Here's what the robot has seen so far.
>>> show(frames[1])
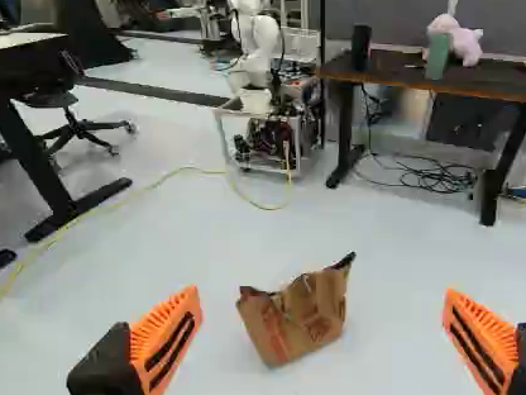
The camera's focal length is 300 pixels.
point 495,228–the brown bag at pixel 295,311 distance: 1.14 metres
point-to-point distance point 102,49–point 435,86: 4.44 metres
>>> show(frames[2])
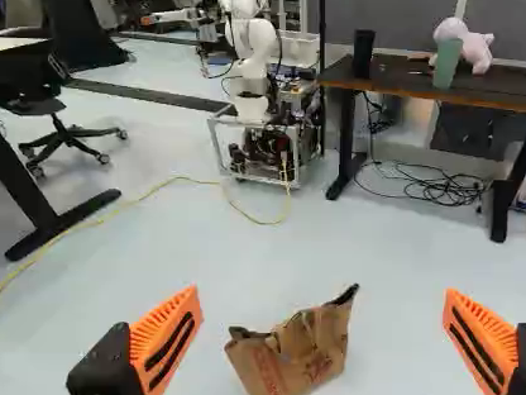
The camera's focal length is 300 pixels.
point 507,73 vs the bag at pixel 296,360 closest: the bag at pixel 296,360
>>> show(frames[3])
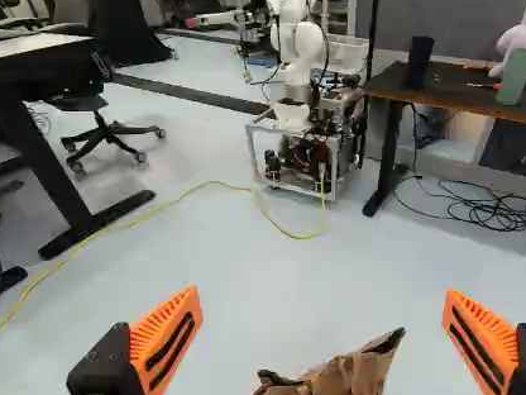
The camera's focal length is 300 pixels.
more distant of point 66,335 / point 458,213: point 458,213
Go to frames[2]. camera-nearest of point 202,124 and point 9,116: point 202,124
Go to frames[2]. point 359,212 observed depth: 1.53 metres
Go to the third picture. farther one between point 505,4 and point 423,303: point 505,4
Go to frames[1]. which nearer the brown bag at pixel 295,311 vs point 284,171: the brown bag at pixel 295,311
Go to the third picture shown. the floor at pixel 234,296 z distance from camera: 1.19 metres
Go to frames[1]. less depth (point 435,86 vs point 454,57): point 435,86
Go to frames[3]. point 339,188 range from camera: 1.64 metres
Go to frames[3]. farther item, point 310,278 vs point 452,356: point 310,278
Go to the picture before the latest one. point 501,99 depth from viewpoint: 1.02 metres
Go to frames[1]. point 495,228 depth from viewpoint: 1.30 metres
